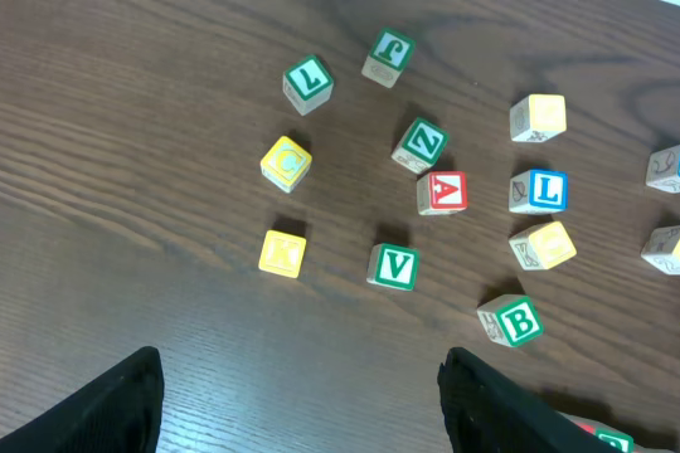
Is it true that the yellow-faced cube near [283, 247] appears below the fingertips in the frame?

No.

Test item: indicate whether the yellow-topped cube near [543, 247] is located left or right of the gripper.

Right, no doubt.

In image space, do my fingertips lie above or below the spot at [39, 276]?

The fingertips appear below the spot at [39, 276] in the image.

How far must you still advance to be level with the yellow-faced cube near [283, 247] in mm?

About 197 millimeters.

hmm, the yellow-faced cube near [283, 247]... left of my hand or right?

Easy: left.

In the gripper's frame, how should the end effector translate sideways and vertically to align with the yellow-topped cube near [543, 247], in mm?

Shift 190 millimeters to the right and 81 millimeters down.

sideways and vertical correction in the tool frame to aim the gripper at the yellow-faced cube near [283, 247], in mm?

In the tool frame, pointing the fingers straight at the yellow-faced cube near [283, 247] calls for a shift of 11 millimeters to the left and 76 millimeters down.

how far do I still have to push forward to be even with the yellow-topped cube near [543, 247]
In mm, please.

I'd say 206 millimeters.

